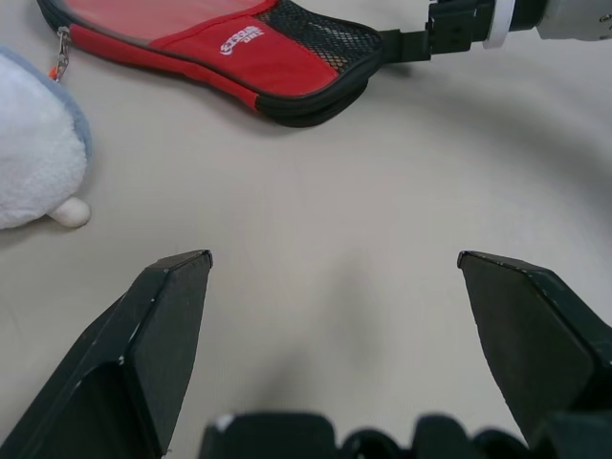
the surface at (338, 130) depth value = 9.6 in
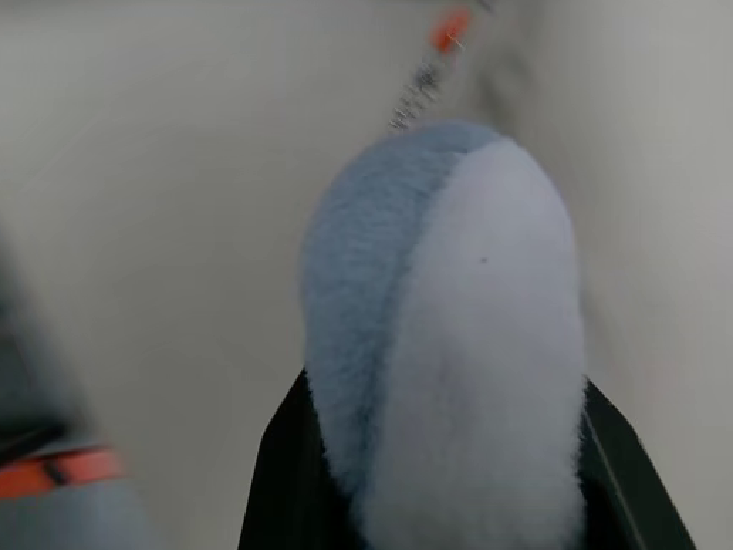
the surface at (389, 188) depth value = 2.6 in
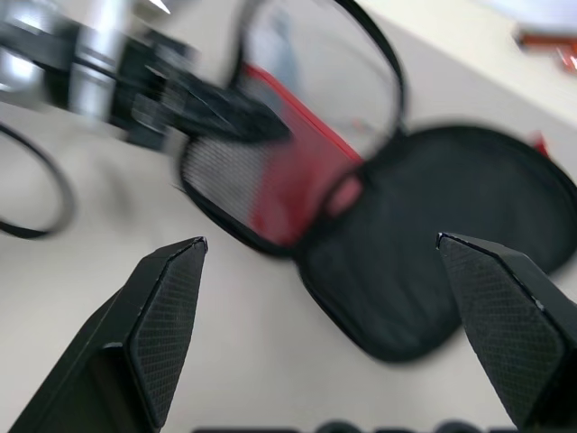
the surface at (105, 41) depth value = 7.0 in
